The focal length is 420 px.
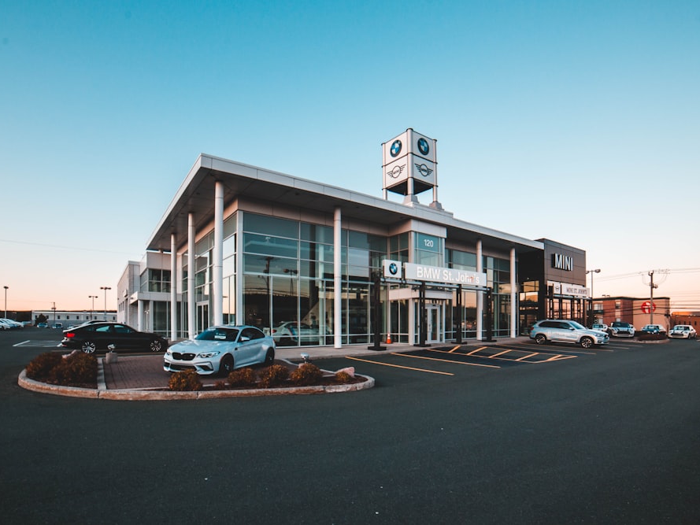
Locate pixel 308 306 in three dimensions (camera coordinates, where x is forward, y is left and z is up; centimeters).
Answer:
(2244, 221, -234)

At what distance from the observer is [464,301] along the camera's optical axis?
30.6 metres

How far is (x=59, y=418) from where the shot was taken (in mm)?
7558

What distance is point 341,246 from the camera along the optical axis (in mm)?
24223

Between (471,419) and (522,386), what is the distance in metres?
4.58

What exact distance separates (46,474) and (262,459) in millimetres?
2440

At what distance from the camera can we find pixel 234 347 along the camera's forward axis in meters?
12.6

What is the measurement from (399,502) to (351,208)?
19265mm

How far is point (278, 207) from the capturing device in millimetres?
21821

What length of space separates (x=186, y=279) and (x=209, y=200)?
12.7 m

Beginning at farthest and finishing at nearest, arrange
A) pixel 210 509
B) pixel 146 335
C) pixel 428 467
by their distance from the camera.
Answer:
pixel 146 335 > pixel 428 467 > pixel 210 509

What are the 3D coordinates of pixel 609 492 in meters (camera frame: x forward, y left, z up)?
(4.51, -2.84, -2.51)

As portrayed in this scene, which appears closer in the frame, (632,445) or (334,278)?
(632,445)

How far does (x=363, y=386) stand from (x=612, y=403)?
19.2 feet

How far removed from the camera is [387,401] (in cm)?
943

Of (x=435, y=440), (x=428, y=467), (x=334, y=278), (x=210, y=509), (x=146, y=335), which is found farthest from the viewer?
(x=334, y=278)

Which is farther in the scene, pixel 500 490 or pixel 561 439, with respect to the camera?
pixel 561 439

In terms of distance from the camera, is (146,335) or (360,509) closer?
(360,509)

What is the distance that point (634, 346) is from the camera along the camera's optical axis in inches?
1105

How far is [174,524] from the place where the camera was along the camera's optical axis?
12.3 feet

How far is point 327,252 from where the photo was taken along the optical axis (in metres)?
23.6

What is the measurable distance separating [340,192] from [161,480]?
17148mm

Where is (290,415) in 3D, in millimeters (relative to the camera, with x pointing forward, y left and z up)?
(7989, 1114, -2905)
